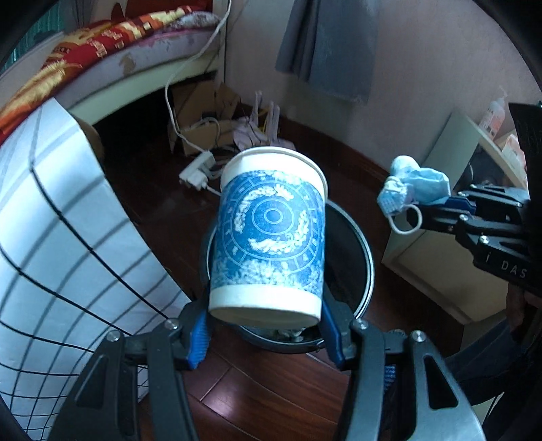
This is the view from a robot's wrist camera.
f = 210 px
What distance is the dark wooden floor at (271,390) from the camera at? A rough figure will do.

Maybe 36 centimeters.

What's the depth to the point at (229,245)? A rough figure will do.

It's about 9 centimeters away.

Compare the depth of the point at (230,402) and the point at (197,257); which is closer to the camera?

That's the point at (230,402).

How much more distant from the viewpoint is the pale cabinet at (437,265) than the point at (309,205)? A rough figure will do.

The gap is 30 centimeters.

Q: distance between the pale cabinet at (437,265) and the dark wooden floor at (271,390)? A rough figure will do.

Straight line: 51 centimeters.

I want the depth gap: how far behind the point at (95,169) is the point at (114,189)? A rough figure will do.

52 centimeters, approximately.

